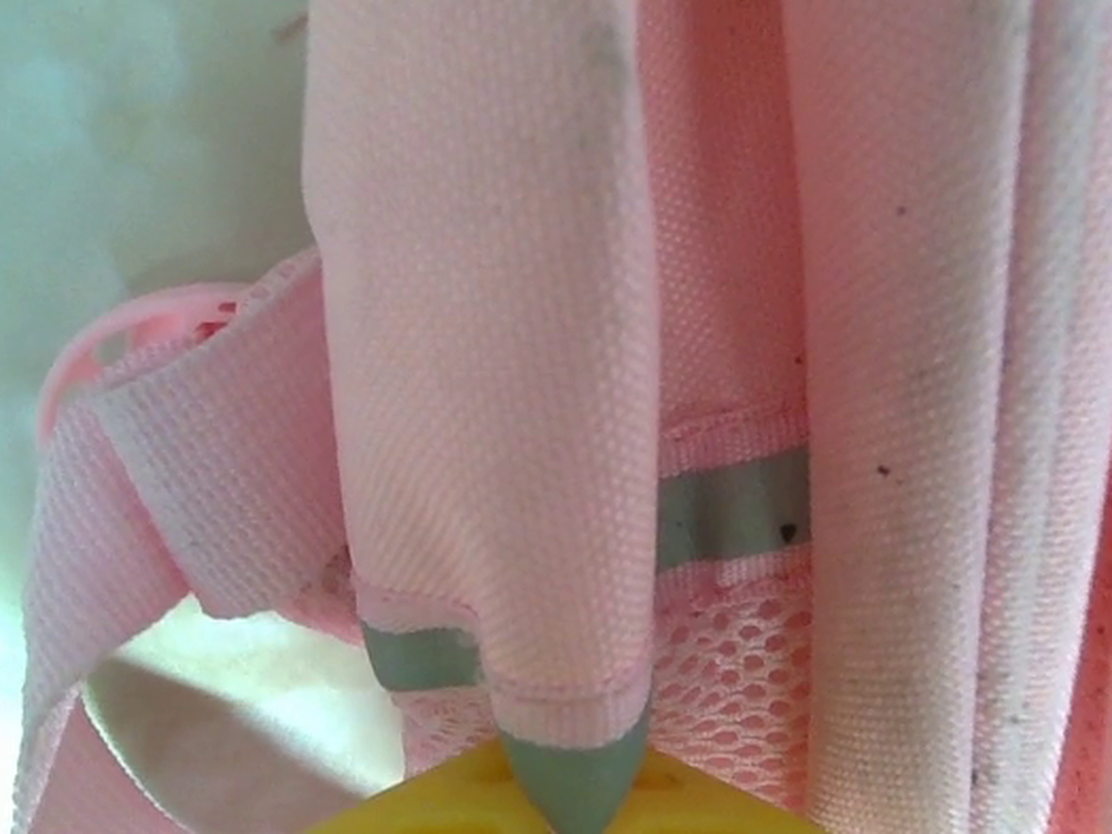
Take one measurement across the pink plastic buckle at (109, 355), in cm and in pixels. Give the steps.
Real size ~ 2.5 cm
Opposite edges: (38, 402), (221, 283)
Apparent size = sqrt((221 - 38)**2 + (402 - 283)**2) = 218 px
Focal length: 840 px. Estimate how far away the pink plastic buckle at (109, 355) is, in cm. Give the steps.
Distance = focal length * real size / apparent size = 840 * 2.5 / 218 = 9.6 cm
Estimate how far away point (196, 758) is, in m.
0.120
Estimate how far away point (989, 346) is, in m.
0.070
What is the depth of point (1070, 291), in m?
0.070
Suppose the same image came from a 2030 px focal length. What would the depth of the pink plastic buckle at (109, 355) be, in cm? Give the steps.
Distance = focal length * real size / apparent size = 2030 * 2.5 / 218 = 23.3 cm
